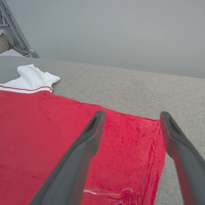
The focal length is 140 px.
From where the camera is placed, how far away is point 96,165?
0.211 metres

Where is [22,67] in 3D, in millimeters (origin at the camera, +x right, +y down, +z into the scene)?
(-194, -86, 378)

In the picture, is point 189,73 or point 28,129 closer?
point 28,129

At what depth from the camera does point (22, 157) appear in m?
0.239

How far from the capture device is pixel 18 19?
65.9 cm

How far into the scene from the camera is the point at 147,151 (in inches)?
8.29

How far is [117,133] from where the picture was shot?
0.240 metres

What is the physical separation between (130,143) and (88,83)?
184 millimetres

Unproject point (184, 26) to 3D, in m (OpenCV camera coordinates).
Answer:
(0.246, -0.231, 0.384)

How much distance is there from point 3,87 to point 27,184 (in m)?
0.241

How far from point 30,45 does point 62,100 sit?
58.1 centimetres

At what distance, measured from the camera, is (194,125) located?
22.9 centimetres

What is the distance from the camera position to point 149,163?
0.653 ft

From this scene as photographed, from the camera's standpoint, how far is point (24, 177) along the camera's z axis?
0.713 ft

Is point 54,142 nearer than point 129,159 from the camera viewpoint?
No

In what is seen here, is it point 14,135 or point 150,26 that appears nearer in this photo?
point 14,135

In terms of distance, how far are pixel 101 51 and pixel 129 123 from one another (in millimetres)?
422
